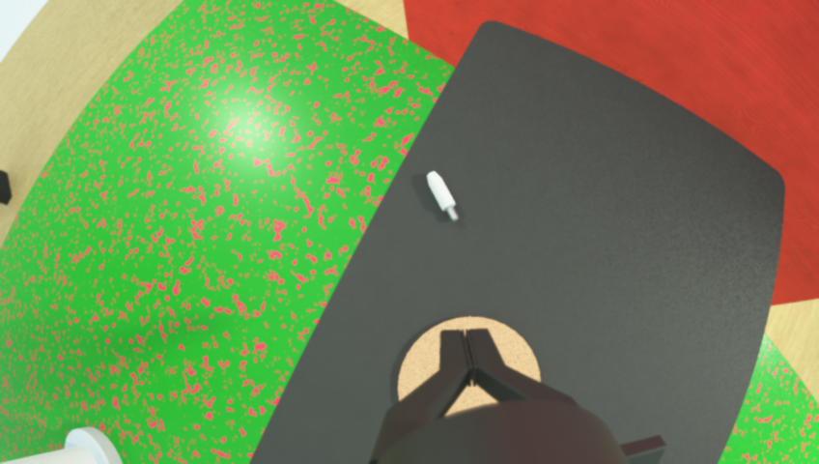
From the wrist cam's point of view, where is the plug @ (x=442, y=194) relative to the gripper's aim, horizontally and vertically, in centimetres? That's 0.2 cm to the left and 4.4 cm up.
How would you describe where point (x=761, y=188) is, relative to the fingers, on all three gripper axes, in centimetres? Shift 32.2 cm to the right, 6.2 cm up and 12.4 cm forward.
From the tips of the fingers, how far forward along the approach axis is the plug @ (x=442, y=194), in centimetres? Roughly 12.9 cm.
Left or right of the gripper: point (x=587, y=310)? Confirmed: right.
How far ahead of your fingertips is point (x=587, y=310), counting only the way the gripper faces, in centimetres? 9.0 cm forward.
